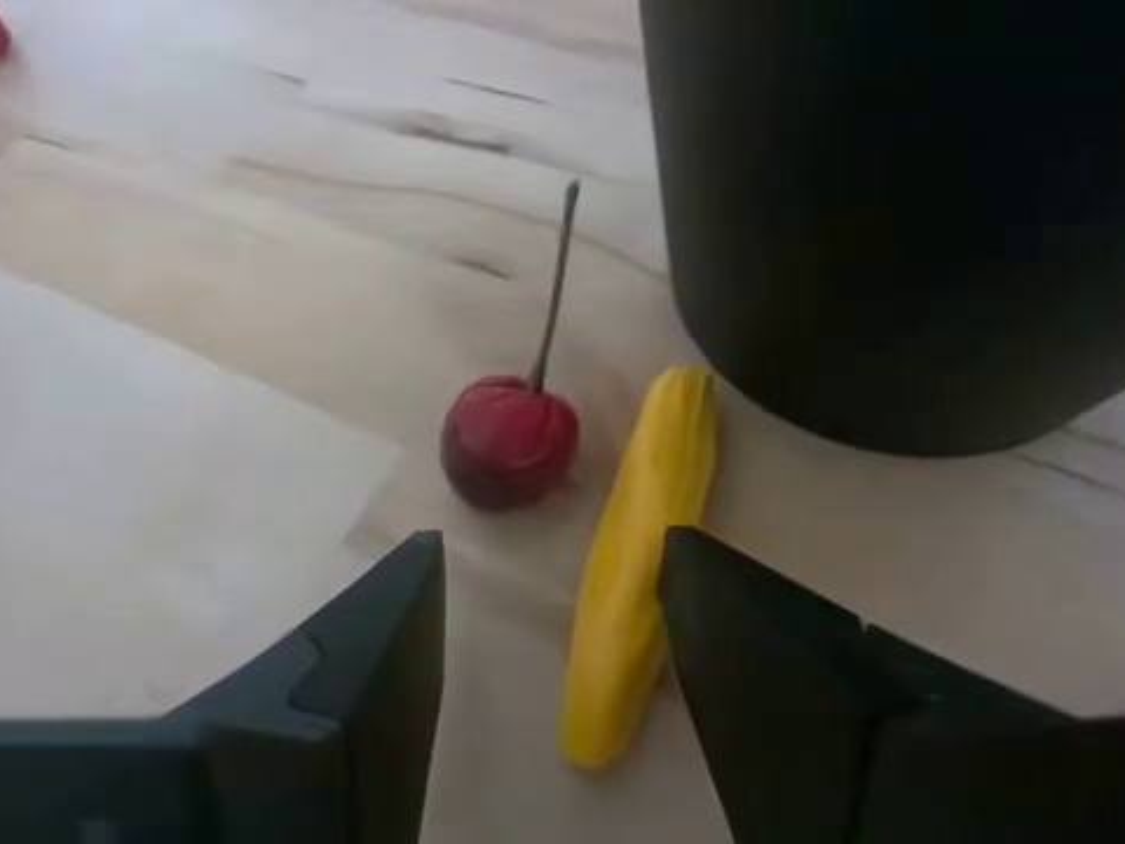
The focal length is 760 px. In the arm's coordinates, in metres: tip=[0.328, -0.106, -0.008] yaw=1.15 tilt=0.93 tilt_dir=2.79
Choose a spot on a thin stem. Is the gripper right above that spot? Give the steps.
Thin stem: pixel (556, 291)
Where the gripper would land: (556, 586)
Error right in the image ≈ 0.003 m
Error up in the image ≈ 0.062 m
Image right, in the arm's axes = (cos(yaw), sin(yaw)) = (cos(1.15), sin(1.15)) = (0.408, 0.913)
Image up, in the arm's axes = (-sin(yaw), cos(yaw)) = (-0.913, 0.408)
Move = error right · image right + error up · image up = 0.003 · (0.408, 0.913) + 0.062 · (-0.913, 0.408) = (-0.055, 0.028) m
Target = tip + move = (0.328, -0.106) + (-0.055, 0.028) = (0.273, -0.078) m
Distance to move = √((-0.055)² + 0.028²) = 0.062 m
Lined up (within 0.02 m)? 0.062 ≥ 0.02, so no
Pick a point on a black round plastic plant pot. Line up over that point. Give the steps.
Black round plastic plant pot: pixel (926, 212)
Where the gripper would land: (556, 586)
Error right in the image ≈ 0.043 m
Error up in the image ≈ 0.021 m
Image right, in the arm's axes = (cos(yaw), sin(yaw)) = (cos(1.15), sin(1.15)) = (0.408, 0.913)
Image up, in the arm's axes = (-sin(yaw), cos(yaw)) = (-0.913, 0.408)
Move = error right · image right + error up · image up = 0.043 · (0.408, 0.913) + 0.021 · (-0.913, 0.408) = (-0.002, 0.048) m
Target = tip + move = (0.328, -0.106) + (-0.002, 0.048) = (0.326, -0.058) m
Distance to move = √((-0.002)² + 0.048²) = 0.048 m
Lined up before moving (within 0.02 m)? 0.048 ≥ 0.02, so no
